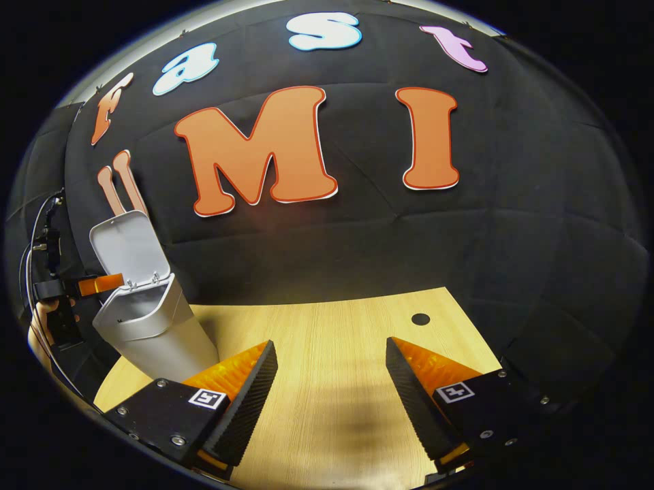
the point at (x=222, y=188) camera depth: 46.2 cm.
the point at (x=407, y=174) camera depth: 46.3 cm.
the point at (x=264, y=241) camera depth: 53.8 cm.
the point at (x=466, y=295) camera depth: 65.2 cm.
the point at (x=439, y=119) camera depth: 39.4 cm.
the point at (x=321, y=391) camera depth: 36.6 cm.
